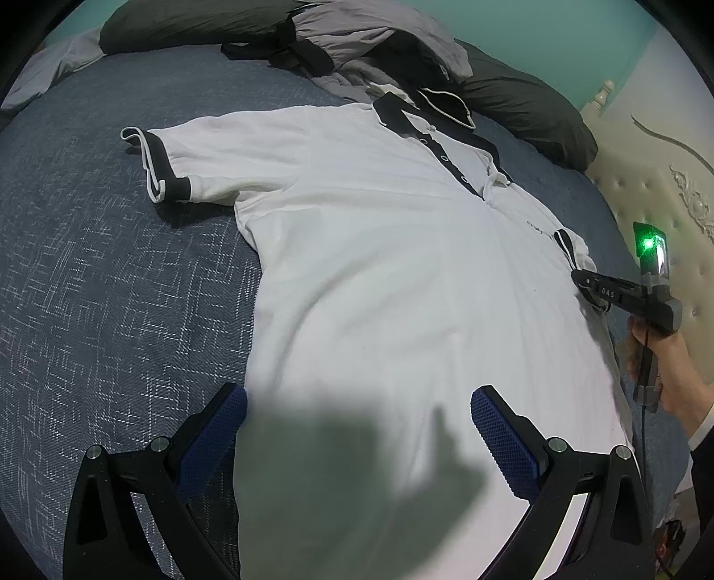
<question>how far away is the point at (431, 212) from the camera in this shot
Don't use digits.</question>
<answer>Nine inches.</answer>
<question>Checking: how far is the point at (581, 209) from the point at (270, 250)? Don't use digits.</question>
<answer>Thirty-two inches.</answer>
<question>The point at (270, 250) or the point at (581, 209): which one is farther away from the camera?</question>
<answer>The point at (581, 209).</answer>
<question>How far apart are the point at (283, 228) and the point at (341, 181) in real space, point to point? Don't use digits.</question>
<answer>Three inches.</answer>
<question>Is the point at (341, 181) nearer than 20 inches to the camera or not? Write 1 for yes and 0 for no.</question>
<answer>1</answer>
